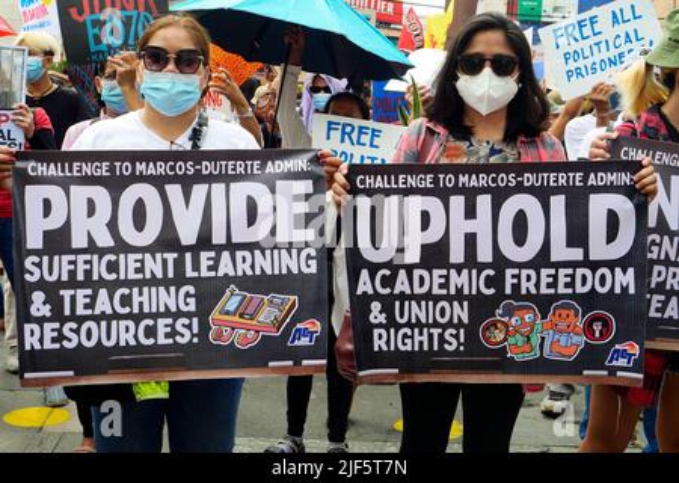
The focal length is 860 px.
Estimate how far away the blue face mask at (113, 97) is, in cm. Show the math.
Opposite edges: (106, 79), (118, 114)
Actual size ≈ 18.8 cm
Size in pixels = √((118 − 106)² + (114 − 79)²) = 37 px
Depth = focal length × actual size ÷ size in pixels = 860 × 18.8 ÷ 37 = 437.0 cm
